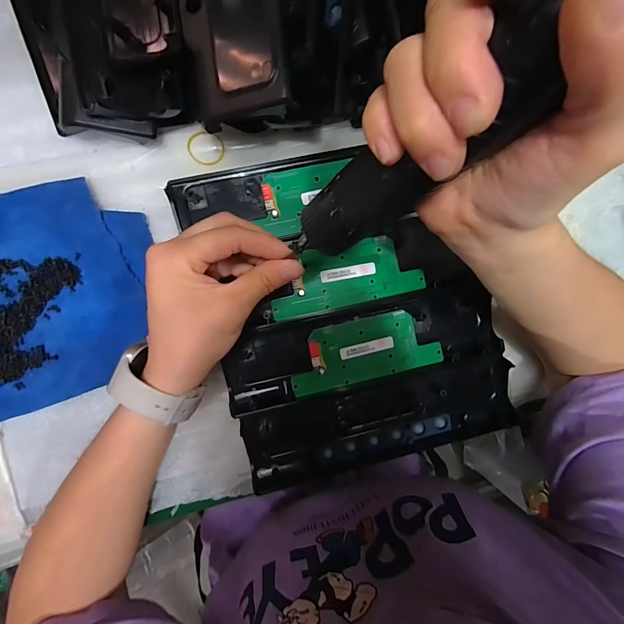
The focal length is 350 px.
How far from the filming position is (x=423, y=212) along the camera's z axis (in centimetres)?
16.8

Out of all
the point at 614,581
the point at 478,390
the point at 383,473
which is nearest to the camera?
the point at 614,581

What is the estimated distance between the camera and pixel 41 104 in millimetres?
280

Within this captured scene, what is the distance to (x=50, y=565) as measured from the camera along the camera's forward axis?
0.763 ft

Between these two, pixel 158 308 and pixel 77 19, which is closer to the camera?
pixel 158 308

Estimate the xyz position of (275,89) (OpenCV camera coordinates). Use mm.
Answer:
(-22, -133, 210)

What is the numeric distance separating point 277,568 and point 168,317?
202 millimetres

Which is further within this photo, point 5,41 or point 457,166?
point 5,41

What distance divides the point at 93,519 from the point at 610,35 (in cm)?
32.4

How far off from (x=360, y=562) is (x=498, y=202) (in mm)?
251

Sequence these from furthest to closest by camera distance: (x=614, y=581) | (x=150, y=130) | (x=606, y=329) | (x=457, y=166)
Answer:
(x=150, y=130)
(x=606, y=329)
(x=614, y=581)
(x=457, y=166)

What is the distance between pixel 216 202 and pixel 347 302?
142 mm

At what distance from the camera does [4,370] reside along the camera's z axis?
28.3cm

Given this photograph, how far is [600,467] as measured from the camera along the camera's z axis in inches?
9.22

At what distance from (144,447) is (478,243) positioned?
0.770 feet

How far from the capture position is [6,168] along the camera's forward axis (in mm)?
283

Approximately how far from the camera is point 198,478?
311mm

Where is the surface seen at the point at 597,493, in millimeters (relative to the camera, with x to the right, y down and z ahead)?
(182, 116, 225)

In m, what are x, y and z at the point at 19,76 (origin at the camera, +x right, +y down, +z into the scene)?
(-0.230, -0.186, 0.277)

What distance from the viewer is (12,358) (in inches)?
11.15

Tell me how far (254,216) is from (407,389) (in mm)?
209

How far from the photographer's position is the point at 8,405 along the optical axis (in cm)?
28.5

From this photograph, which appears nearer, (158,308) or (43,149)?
(158,308)
